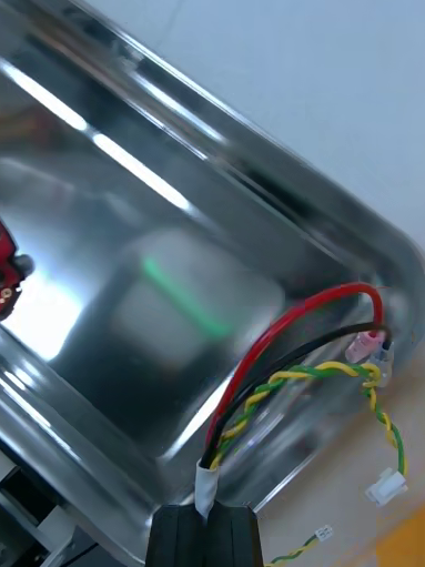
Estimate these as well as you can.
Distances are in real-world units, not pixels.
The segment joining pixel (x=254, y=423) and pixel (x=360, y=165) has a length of 6.0in.
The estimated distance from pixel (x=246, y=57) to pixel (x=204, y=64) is 0.9in.
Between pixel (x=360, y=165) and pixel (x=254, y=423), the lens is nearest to pixel (x=360, y=165).
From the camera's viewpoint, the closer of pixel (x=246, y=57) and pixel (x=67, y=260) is pixel (x=246, y=57).
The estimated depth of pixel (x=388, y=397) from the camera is 9.0in.
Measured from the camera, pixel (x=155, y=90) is 9.1in away.
